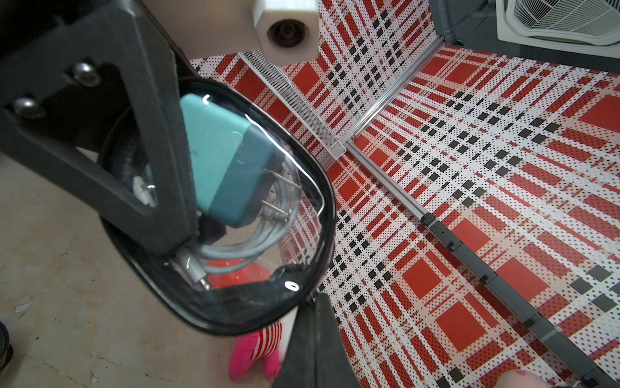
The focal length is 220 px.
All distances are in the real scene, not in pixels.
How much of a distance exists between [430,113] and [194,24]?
0.774m

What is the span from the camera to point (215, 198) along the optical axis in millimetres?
89

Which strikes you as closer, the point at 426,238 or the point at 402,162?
the point at 426,238

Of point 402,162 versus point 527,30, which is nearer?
point 402,162

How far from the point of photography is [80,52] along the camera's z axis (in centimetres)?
7.2

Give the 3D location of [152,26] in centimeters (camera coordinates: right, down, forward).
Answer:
(-6.0, -5.8, 8.2)

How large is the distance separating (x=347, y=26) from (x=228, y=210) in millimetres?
778

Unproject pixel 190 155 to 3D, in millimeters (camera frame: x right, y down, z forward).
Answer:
(-50, -13, 88)

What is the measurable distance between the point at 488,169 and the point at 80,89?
0.709 meters

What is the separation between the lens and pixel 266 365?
1.398 feet

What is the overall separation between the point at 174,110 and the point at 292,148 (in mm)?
48

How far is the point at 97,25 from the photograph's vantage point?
7.2 centimetres

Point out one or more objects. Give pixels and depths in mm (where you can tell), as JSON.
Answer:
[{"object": "teal adapter", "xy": [222, 161], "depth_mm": 89}, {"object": "coiled white cable", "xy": [248, 245]}]

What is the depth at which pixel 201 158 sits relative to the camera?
8.9 cm

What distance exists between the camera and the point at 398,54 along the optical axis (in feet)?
2.594

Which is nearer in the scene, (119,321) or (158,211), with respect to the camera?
(158,211)

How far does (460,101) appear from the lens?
2.186ft

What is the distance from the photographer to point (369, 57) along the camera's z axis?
75.8 cm
